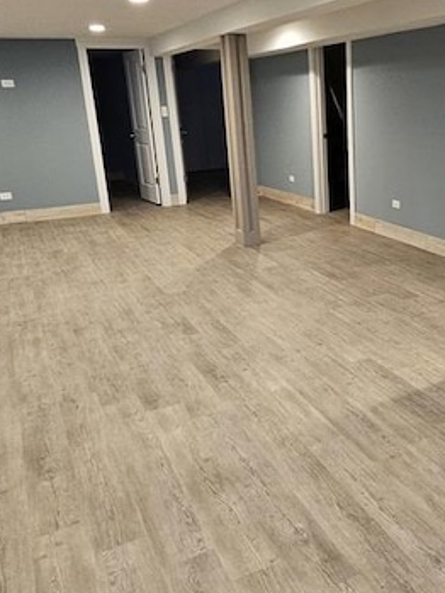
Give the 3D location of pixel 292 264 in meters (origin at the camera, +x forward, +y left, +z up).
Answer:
(5.53, -0.75, 0.33)

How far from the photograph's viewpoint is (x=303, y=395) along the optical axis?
3.15 meters

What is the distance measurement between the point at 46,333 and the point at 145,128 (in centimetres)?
523

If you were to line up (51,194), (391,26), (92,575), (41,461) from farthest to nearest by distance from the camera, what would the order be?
1. (51,194)
2. (391,26)
3. (41,461)
4. (92,575)

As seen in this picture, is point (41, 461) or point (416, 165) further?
point (416, 165)

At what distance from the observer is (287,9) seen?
173 inches

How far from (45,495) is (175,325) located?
6.17 ft

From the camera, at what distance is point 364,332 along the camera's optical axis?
12.7ft

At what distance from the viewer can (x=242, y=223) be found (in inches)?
246

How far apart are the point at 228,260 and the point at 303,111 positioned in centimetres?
285

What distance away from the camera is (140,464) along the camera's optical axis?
108 inches

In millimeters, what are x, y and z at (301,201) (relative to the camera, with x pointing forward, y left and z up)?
(7981, -1202, 1381)

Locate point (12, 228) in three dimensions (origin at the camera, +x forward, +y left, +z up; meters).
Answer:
(8.14, 2.65, 0.92)

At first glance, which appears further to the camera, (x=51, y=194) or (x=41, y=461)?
(x=51, y=194)

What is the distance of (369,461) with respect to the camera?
2.51 meters

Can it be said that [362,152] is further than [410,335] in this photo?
Yes

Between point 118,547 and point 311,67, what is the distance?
20.5ft

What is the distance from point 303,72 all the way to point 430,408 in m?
5.62

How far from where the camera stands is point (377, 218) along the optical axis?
20.7ft

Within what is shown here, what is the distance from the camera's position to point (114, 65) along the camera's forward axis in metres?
11.5

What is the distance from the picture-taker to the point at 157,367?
3.70 meters

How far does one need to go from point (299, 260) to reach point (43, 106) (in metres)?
4.63

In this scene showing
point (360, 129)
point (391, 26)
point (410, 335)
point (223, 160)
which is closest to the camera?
point (410, 335)
